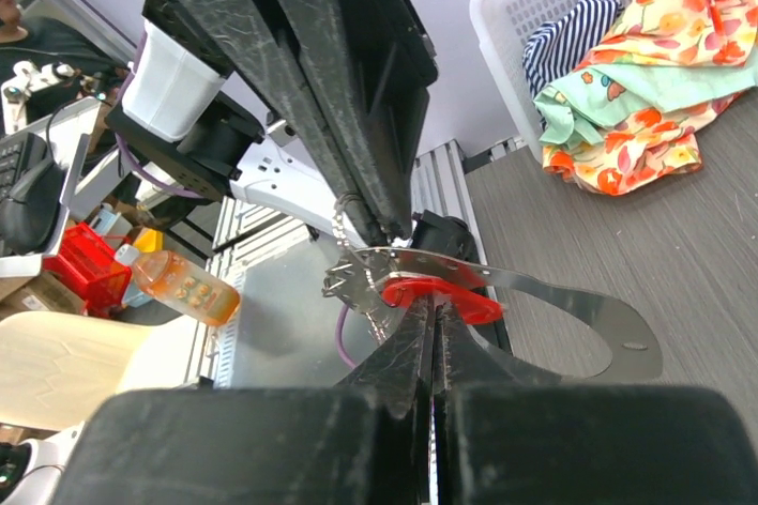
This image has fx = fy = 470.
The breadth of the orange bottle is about 8cm.
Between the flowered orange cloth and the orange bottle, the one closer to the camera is the flowered orange cloth.
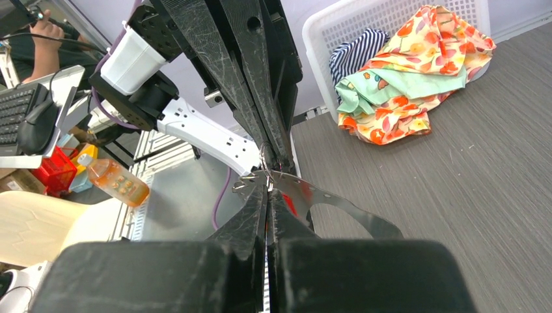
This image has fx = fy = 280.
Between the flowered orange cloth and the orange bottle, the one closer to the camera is the flowered orange cloth.
